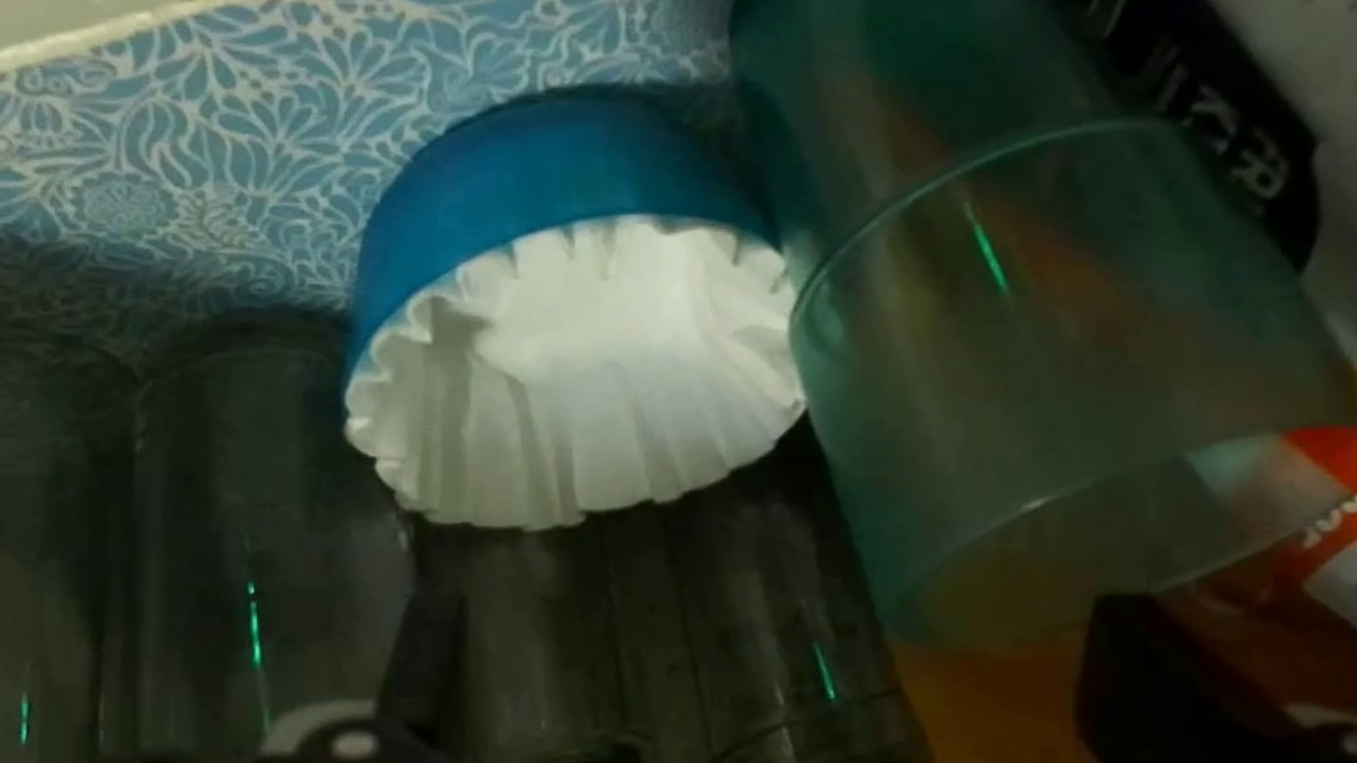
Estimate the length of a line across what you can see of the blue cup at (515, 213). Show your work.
Real size ≈ 8.7 cm
Opposite edges: (357, 265), (715, 149)
Size in pixels = sqrt((715 - 357)^2 + (265 - 149)^2) = 376 px
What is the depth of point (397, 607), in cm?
28.5
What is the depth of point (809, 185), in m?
0.228
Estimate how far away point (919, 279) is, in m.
0.204
